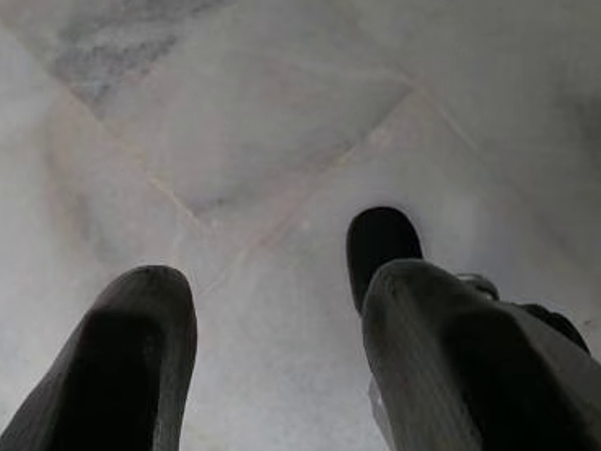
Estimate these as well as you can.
what is distance of the surface at 372,220 to the camera
Give it in millimetres. Roughly is fine. Digits only. Answer: 651
what is distance of the surface at 13,302 to the camera
Give it in millimetres. Roughly is fine. Digits only. Answer: 680
what is distance of the surface at 526,264 to the camera
Give it in millimetres. Roughly is fine. Digits only. Answer: 656
what is distance of the surface at 17,101 to the camera
Give it in millimetres. Roughly is fine. Digits only. Answer: 678
what is distance of the surface at 499,313 to the camera
Give it in millimetres. Roughly is fine. Digits only. Answer: 77
what is distance of the surface at 297,59 to the camera
Give it in millimetres. Roughly is fine. Digits only. Answer: 662
